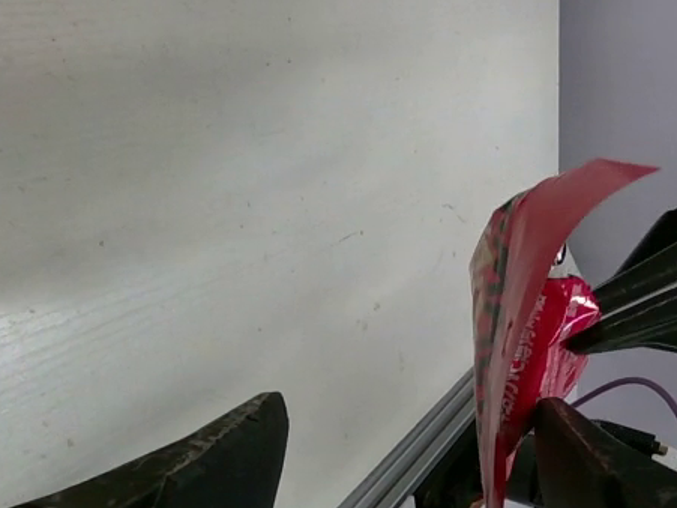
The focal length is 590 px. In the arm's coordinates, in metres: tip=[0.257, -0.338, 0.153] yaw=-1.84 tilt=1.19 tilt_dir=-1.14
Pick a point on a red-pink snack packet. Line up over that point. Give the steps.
Red-pink snack packet: pixel (527, 230)
Going straight down, the gripper lands at: (88, 346)
Error right in the picture ~ 0.015 m
Error up in the picture ~ 0.045 m
Picture right, in the arm's axes = (cos(yaw), sin(yaw)) = (cos(-1.84), sin(-1.84)) = (-0.266, -0.964)
Picture up, in the arm's axes = (-sin(yaw), cos(yaw)) = (0.964, -0.266)
Move = error right * picture right + error up * picture up = 0.015 * (-0.266, -0.964) + 0.045 * (0.964, -0.266) = (0.039, -0.026) m
New position = tip + move = (0.257, -0.338) + (0.039, -0.026) = (0.296, -0.364) m
Distance to move = sqrt(0.039**2 + (-0.026)**2) = 0.047 m
Lined up before the move (within 0.02 m)? 0.047 >= 0.02, so no
